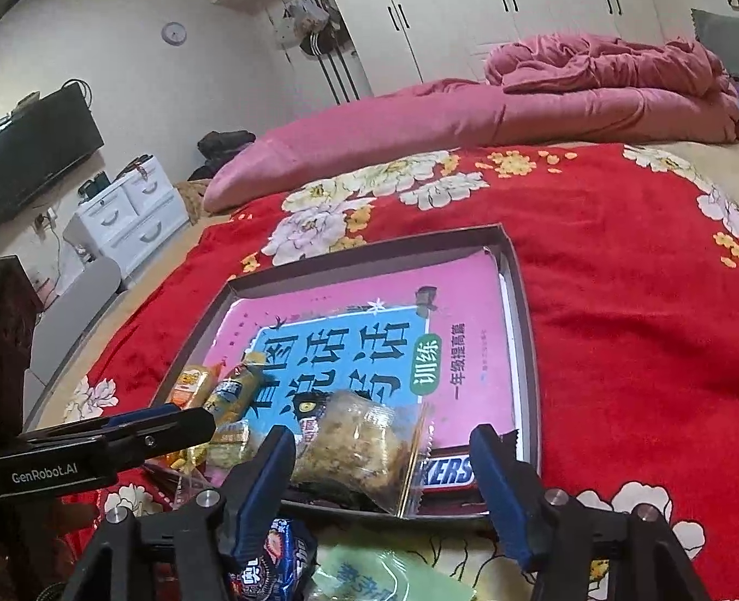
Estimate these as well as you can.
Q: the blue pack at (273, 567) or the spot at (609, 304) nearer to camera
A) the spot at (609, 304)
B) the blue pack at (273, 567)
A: B
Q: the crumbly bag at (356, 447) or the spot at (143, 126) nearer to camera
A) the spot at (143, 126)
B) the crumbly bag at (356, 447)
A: B
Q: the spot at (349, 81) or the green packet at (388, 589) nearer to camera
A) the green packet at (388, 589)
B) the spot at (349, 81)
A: A
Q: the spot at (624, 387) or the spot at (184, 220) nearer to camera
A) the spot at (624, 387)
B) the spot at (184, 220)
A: A
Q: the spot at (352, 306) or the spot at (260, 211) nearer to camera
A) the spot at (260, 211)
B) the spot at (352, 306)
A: B
